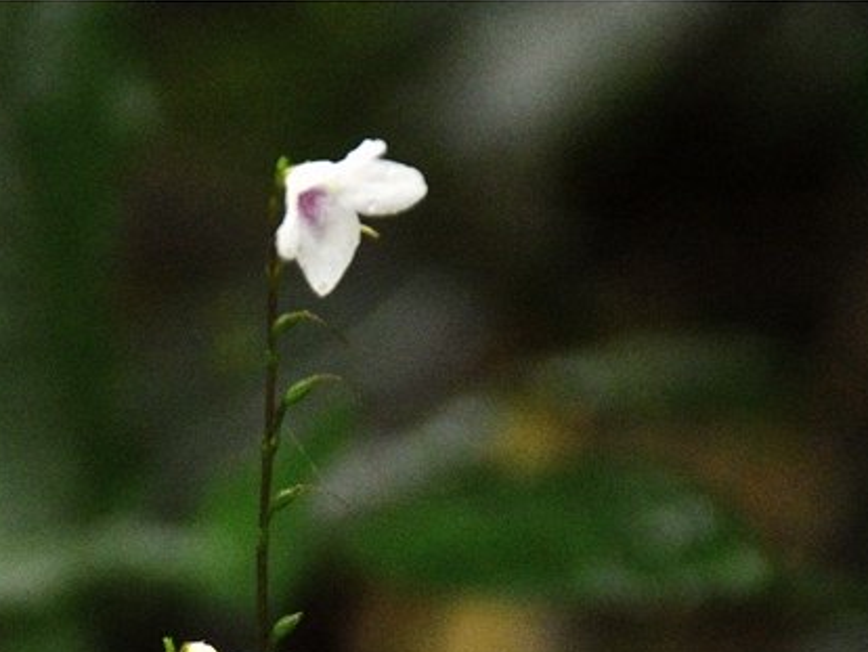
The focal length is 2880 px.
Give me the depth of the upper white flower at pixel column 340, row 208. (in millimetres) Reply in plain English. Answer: I'd estimate 222 millimeters.
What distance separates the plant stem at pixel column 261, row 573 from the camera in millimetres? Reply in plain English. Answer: The depth is 225 millimeters.
